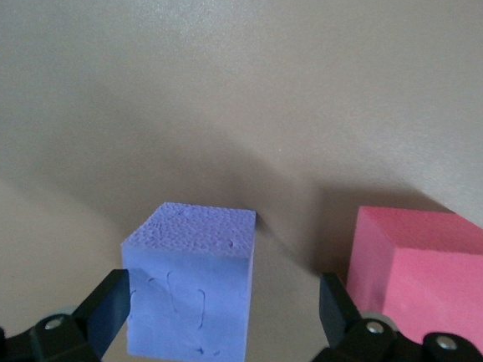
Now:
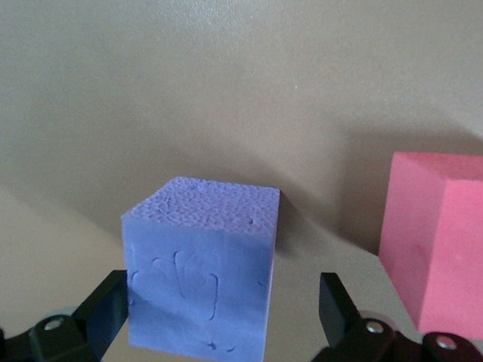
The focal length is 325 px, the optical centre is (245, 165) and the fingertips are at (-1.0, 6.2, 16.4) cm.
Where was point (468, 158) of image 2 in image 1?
[417, 216]
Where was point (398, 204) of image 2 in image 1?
[361, 252]
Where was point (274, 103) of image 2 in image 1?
[261, 161]
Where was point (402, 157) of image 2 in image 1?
[365, 213]
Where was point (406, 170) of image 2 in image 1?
[368, 227]
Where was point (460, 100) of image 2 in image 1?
[412, 166]
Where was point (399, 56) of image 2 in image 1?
[364, 128]
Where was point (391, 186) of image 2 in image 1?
[357, 235]
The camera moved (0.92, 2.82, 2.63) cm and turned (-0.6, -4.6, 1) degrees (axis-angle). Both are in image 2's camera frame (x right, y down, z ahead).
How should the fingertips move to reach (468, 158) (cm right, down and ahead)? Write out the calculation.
Same point in image 1: (417, 216)
Lens distortion: small
With the camera's turn undone = (417, 216) rotated by (0.6, 4.6, -1) degrees = (453, 211)
Shift in y = 211 − 158 = 53 px
Pixels from centre = 211 − 165 = 46 px
Depth = (focal length × move down − pixels from centre × move ahead) ÷ shift = (325 × 2.82 − 46 × 2.63) ÷ 53 = (916.5 − 120.98) ÷ 53 = 795.52 ÷ 53 = 15.0 cm
Right of the camera = (x − centre x) × depth ÷ focal length = (468 − 245) × 15.0 ÷ 325 = 10.3 cm
Down from the camera = (y − centre y) × depth ÷ focal length = (158 − 165) × 15.0 ÷ 325 = -0.3 cm
Offset = (right, down, depth) − fingertips = (10.3, -0.3, 15.0) − (-1.0, 6.2, 16.4) = (11.3, -6.5, -1.4) cm
Between the fingers? no
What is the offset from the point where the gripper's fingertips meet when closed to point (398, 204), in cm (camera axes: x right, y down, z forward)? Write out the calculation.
Same point in image 1: (361, 252)
Lens distortion: small
With the camera's turn undone = (361, 252) rotated by (0.6, 4.6, -1) degrees = (393, 249)
Shift in y = 249 − 204 = 45 px
Pixels from centre = 249 − 165 = 84 px
Depth = (focal length × move down − pixels from centre × move ahead) ÷ shift = (325 × 2.82 − 84 × 2.63) ÷ 45 = (916.5 − 220.92) ÷ 45 = 695.58 ÷ 45 = 15.5 cm
Right of the camera = (x − centre x) × depth ÷ focal length = (398 − 245) × 15.5 ÷ 325 = 7.3 cm
Down from the camera = (y − centre y) × depth ÷ focal length = (204 − 165) × 15.5 ÷ 325 = 1.9 cm
Offset = (right, down, depth) − fingertips = (7.3, 1.9, 15.5) − (-1.0, 6.2, 16.4) = (8.3, -4.3, -0.9) cm
Between the fingers? no
